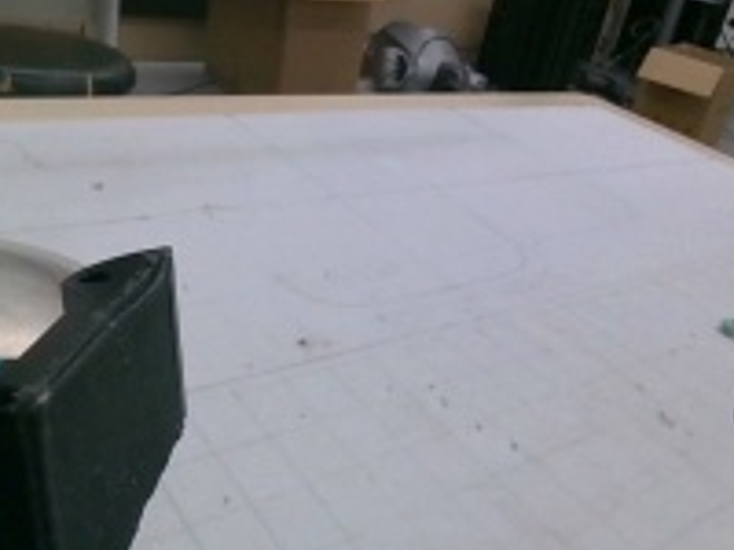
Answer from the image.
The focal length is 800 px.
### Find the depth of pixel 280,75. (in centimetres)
231.6 centimetres

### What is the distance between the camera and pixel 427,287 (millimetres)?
373 millimetres

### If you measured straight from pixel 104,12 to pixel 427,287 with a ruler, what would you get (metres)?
1.826 metres

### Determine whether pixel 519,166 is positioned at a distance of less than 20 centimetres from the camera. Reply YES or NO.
NO

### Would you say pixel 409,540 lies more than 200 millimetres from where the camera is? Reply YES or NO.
YES

